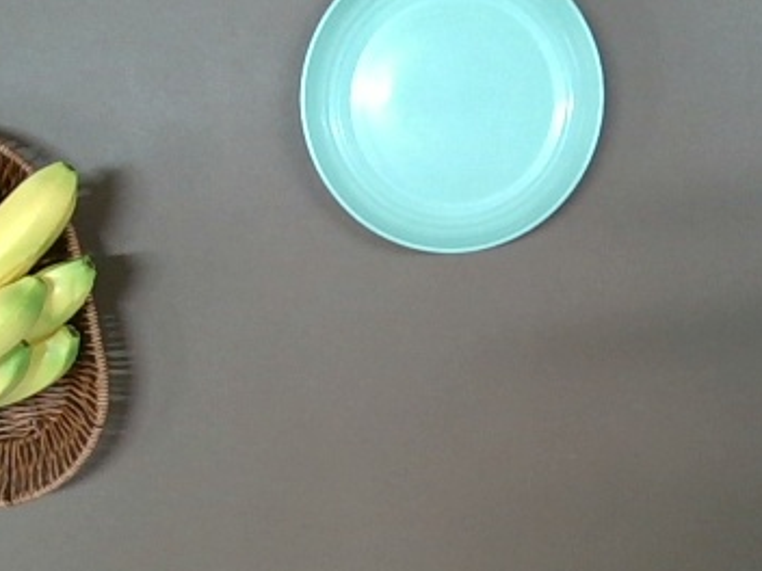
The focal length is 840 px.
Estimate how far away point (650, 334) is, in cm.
60.5
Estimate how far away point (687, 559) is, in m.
0.642
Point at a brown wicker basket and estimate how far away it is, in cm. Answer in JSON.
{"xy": [11, 455], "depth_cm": 62.2}
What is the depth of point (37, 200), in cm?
52.8
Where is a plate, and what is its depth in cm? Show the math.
Position in the image: (449, 98)
Endpoints: (301, 97), (602, 97)
Apparent size = 602 - 301 = 301 px
Physical size: about 19.9 cm
Depth = focal length * physical size / apparent size = 840 * 19.9 / 301 = 55.5 cm
